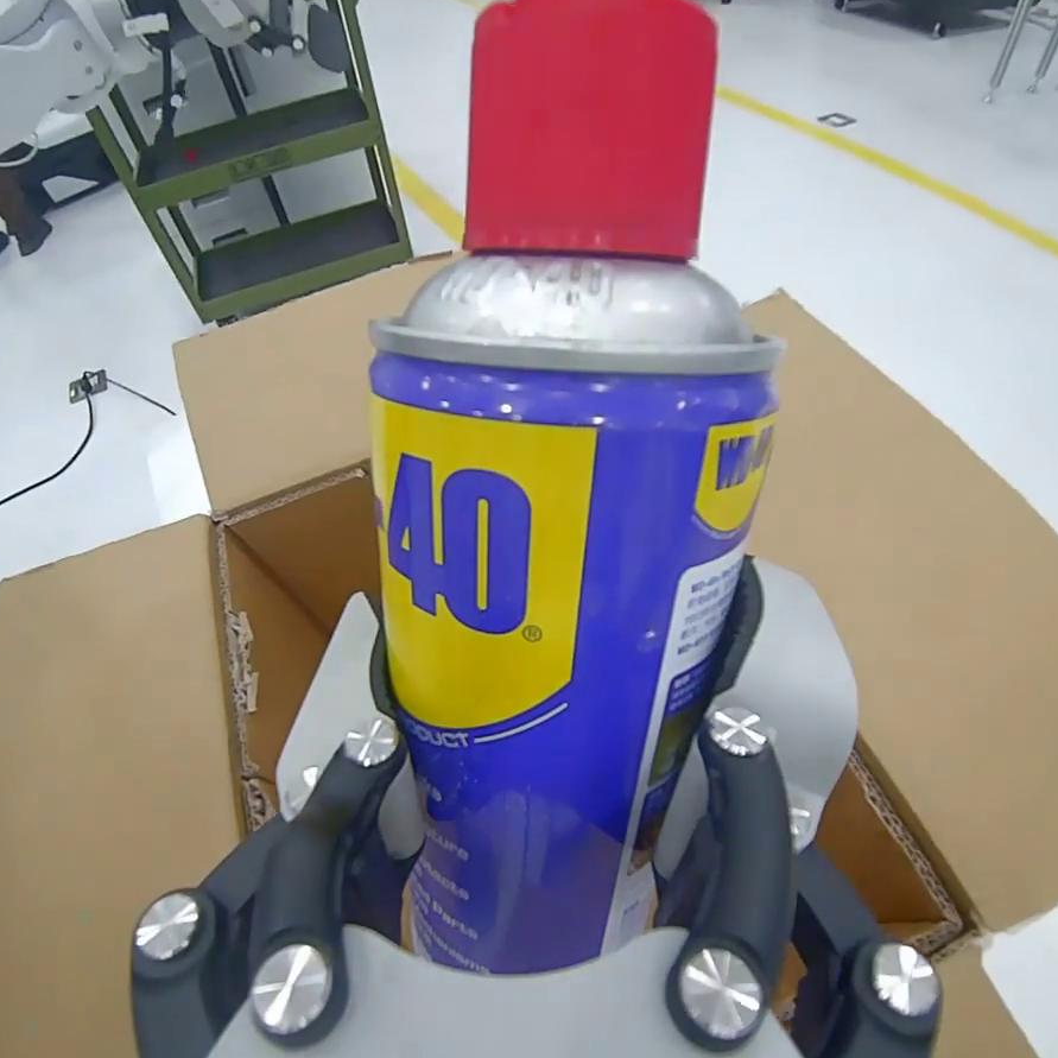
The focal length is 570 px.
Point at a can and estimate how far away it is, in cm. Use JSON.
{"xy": [575, 419], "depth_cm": 6.7}
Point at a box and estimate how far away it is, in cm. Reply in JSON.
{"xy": [1033, 737], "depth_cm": 19.9}
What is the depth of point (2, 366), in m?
1.64
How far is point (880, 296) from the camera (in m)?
1.63
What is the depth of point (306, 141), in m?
1.28
